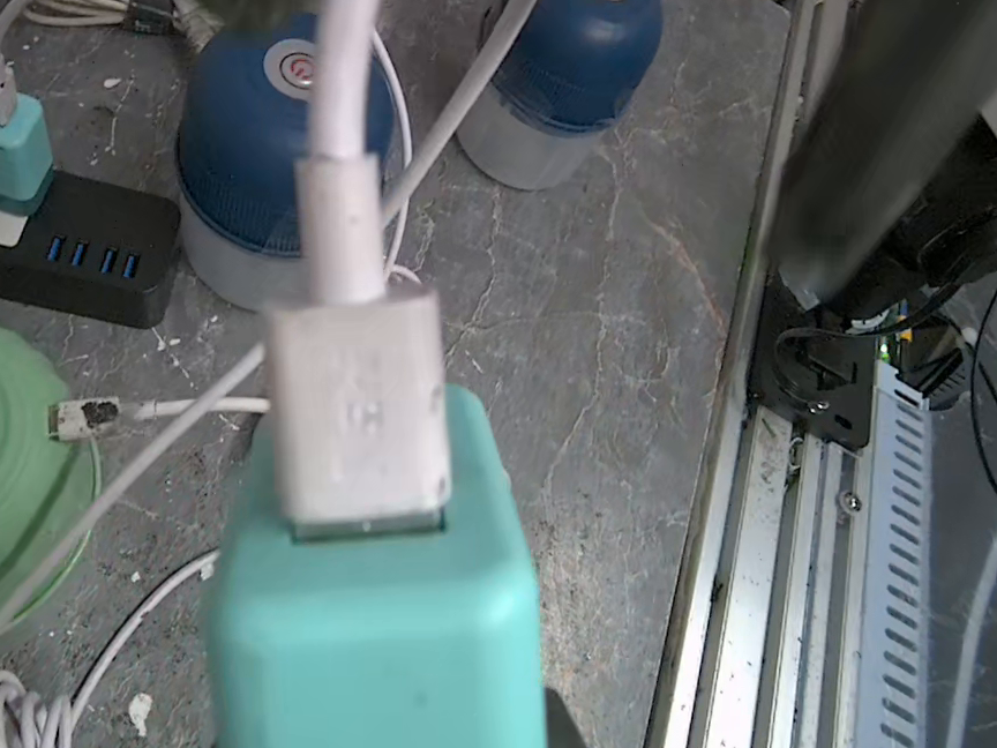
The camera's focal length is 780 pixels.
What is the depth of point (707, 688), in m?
0.35
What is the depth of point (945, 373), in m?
0.48
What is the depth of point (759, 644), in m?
0.37
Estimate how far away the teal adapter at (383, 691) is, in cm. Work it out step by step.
True size ~ 2.6 cm
Edges: (216, 707), (540, 677)
Size in the image = sqrt((540 - 216)**2 + (707 - 677)**2) = 325 px
Distance from the camera = focal length * true size / size in the image = 780 * 2.6 / 325 = 6.2 cm
